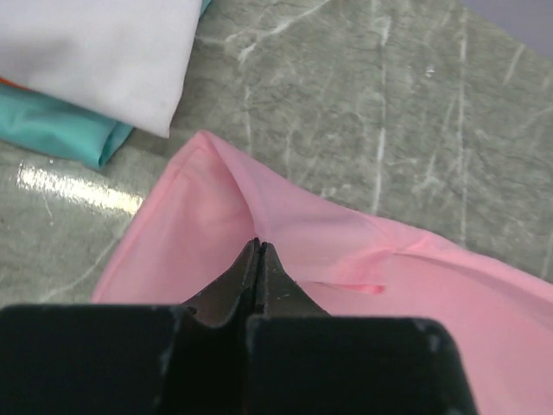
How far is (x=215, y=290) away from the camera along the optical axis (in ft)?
0.298

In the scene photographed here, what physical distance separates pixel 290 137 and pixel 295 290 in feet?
0.666

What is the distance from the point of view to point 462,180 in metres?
0.342

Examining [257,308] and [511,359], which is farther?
[511,359]

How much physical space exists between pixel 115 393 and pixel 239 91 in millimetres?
259

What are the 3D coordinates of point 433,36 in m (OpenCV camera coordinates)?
(0.160, -0.174, 0.338)

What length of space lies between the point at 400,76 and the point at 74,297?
327 mm

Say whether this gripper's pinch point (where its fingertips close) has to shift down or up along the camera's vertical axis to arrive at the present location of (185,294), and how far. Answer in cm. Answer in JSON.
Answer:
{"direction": "down", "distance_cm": 4.4}

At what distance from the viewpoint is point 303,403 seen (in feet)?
0.094

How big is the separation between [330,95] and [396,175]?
95 mm

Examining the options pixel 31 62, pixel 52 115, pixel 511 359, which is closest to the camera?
pixel 31 62

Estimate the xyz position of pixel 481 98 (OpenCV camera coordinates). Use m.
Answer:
(0.221, -0.118, 0.358)

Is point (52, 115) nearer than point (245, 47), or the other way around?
point (52, 115)

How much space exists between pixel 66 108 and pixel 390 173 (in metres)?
0.256

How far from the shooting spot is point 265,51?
0.273 meters

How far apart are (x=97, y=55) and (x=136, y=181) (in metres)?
0.091

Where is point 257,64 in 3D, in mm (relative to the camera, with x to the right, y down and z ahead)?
(-14, -116, 270)

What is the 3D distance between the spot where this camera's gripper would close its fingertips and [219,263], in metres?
0.110

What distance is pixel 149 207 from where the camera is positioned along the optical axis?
235 millimetres

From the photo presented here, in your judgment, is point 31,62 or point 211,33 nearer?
point 31,62

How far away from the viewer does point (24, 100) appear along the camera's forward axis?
18.6 centimetres

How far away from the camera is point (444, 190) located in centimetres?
33.3

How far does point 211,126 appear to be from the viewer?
0.255m

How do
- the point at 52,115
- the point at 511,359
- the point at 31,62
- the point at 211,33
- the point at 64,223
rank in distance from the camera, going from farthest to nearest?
the point at 511,359 > the point at 211,33 > the point at 64,223 > the point at 52,115 > the point at 31,62

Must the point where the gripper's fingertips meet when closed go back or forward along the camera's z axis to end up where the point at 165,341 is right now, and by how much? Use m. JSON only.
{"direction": "back", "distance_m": 0.116}

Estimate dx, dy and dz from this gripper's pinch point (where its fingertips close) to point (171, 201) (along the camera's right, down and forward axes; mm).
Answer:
(-68, -23, 90)

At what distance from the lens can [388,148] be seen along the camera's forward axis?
1.022 feet
